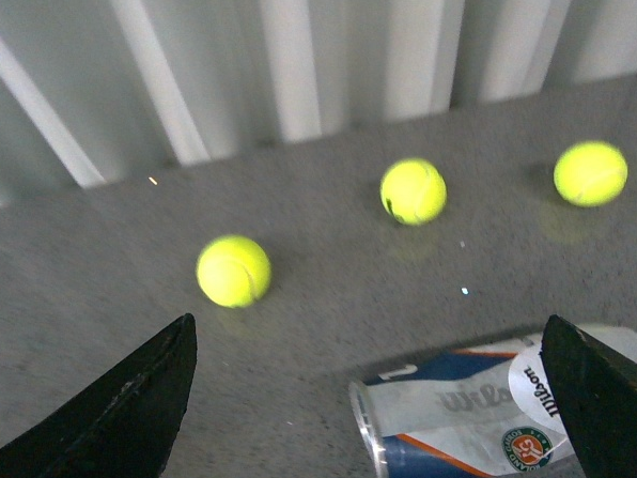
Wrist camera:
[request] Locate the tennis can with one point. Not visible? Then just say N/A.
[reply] (486, 419)
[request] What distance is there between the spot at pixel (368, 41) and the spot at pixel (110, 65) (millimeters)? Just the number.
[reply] 303
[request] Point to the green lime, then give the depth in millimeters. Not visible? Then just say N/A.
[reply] N/A
